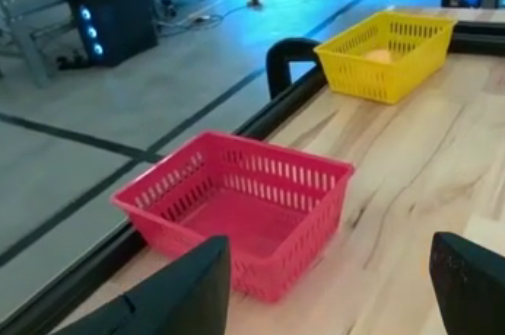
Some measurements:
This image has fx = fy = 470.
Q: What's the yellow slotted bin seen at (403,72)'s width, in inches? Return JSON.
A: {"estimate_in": 7.0}
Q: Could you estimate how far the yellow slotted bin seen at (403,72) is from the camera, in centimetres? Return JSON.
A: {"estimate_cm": 52.0}
